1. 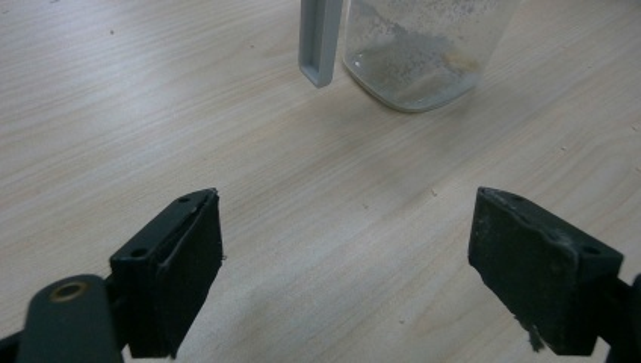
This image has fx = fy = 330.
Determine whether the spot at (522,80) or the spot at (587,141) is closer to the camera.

spot at (587,141)

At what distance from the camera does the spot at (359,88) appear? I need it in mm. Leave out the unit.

192

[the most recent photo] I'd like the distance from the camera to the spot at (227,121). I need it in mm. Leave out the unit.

177

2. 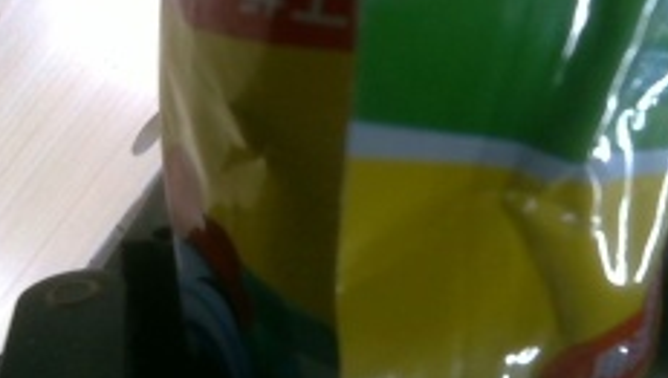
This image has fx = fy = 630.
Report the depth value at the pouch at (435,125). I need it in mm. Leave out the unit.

57

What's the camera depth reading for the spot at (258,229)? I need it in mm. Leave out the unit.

62

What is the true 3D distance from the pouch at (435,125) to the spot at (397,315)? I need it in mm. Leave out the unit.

19

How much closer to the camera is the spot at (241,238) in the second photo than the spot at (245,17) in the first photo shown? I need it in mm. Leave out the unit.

170

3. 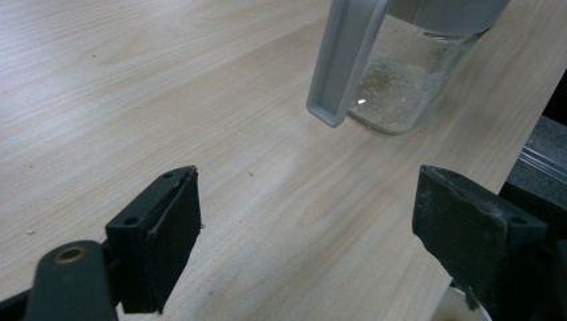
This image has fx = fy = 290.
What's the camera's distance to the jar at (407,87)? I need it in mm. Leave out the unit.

155

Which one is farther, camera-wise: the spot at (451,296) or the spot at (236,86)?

spot at (236,86)

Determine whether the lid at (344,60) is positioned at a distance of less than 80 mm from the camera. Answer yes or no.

No.

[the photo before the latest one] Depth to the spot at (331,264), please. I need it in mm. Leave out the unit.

60

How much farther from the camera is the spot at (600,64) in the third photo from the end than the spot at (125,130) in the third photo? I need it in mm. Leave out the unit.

37

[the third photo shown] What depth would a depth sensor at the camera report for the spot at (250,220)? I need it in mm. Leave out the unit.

141

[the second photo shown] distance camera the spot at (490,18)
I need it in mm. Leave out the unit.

53

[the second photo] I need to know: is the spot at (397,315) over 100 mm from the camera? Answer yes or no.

No.

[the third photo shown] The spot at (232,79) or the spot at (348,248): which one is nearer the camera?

spot at (348,248)

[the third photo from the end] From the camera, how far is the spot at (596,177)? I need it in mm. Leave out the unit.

157

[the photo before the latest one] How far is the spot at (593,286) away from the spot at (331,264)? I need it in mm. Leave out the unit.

27

